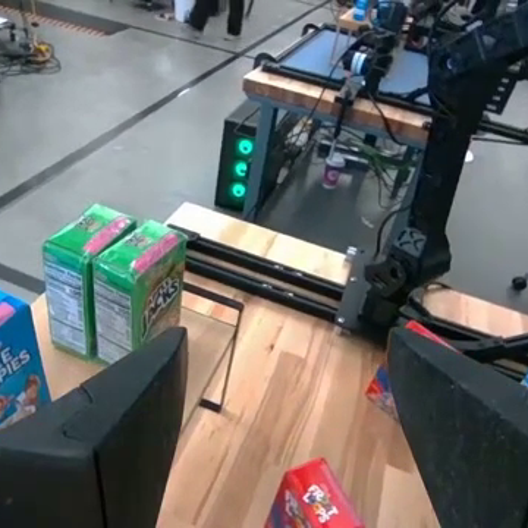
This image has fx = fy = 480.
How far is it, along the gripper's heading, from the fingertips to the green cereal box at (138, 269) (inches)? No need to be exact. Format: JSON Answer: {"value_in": 9}
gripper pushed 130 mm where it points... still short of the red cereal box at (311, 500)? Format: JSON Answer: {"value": true}
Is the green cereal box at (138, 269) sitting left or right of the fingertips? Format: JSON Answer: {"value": "left"}
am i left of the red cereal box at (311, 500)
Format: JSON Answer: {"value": true}
